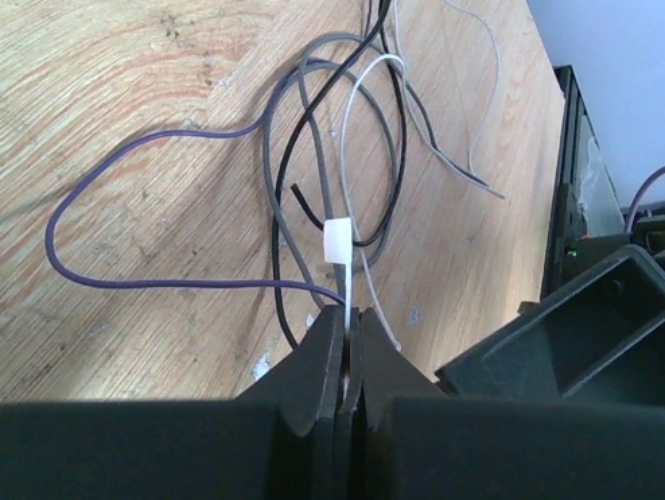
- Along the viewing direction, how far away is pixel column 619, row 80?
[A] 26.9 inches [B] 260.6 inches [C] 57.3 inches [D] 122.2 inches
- A
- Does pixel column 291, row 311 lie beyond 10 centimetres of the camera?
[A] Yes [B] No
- A
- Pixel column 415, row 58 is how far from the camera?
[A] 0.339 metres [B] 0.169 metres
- A
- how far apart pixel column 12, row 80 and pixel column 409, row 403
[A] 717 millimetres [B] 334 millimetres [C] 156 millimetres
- C
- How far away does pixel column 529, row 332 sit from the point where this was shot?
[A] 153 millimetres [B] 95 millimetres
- A
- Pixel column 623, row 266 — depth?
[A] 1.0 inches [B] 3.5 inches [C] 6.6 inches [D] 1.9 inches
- C
